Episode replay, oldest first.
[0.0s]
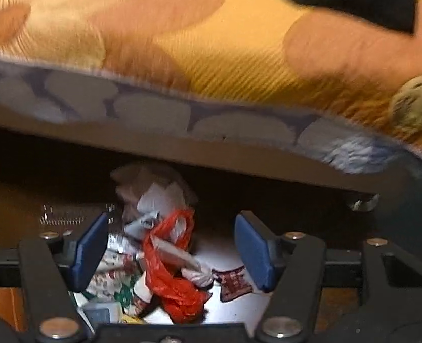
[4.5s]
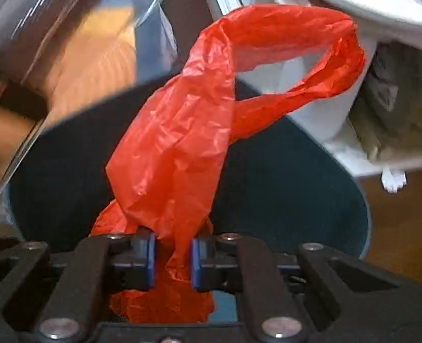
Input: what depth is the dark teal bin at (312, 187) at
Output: 325 mm
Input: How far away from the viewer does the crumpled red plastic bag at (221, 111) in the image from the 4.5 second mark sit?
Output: 116 mm
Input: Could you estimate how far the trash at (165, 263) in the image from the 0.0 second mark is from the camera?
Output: 588 mm
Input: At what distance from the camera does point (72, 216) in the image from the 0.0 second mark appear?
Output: 712 mm
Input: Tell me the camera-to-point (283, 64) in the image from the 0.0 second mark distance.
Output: 389 mm
